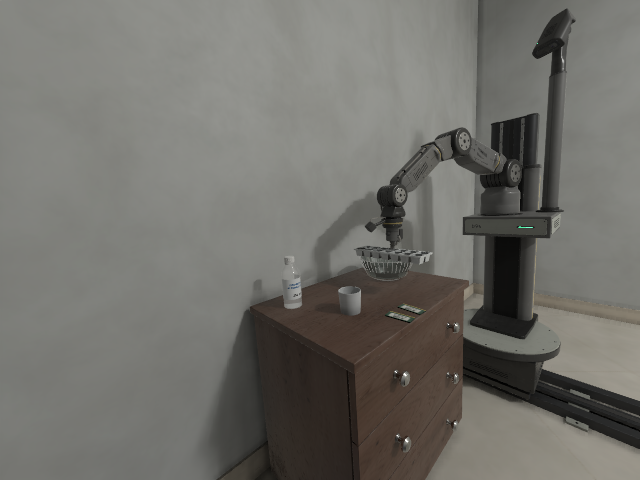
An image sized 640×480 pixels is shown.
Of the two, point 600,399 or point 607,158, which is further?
point 607,158

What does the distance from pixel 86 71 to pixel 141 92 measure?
3.68 inches

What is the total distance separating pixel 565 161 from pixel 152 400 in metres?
2.576

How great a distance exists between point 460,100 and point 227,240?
6.553ft

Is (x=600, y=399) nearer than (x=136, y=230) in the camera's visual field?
No

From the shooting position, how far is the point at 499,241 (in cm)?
125.4

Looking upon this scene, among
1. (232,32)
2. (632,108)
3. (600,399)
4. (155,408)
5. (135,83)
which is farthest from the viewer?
(632,108)

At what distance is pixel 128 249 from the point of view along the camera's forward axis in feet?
1.911

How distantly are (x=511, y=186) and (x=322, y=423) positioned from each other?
1105mm

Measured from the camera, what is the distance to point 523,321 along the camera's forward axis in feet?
3.998

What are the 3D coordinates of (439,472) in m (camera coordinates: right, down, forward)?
(0.392, 0.764, 0.822)

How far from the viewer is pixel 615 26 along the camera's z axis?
1.499 m

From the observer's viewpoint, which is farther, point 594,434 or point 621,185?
point 621,185

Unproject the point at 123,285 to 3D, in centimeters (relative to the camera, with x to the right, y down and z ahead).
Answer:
(-45.5, 10.5, 58.0)

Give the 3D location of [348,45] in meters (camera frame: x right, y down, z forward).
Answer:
(0.117, -0.798, 1.027)

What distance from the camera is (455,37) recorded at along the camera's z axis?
1.719 metres

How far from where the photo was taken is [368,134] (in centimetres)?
114.9

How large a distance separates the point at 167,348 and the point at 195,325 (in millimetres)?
81

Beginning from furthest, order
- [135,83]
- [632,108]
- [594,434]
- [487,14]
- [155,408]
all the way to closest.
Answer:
[487,14] → [632,108] → [594,434] → [155,408] → [135,83]

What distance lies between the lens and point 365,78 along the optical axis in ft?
3.646

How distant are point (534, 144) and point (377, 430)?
1.314m

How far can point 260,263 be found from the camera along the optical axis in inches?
32.12

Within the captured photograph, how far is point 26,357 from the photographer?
48.6 centimetres
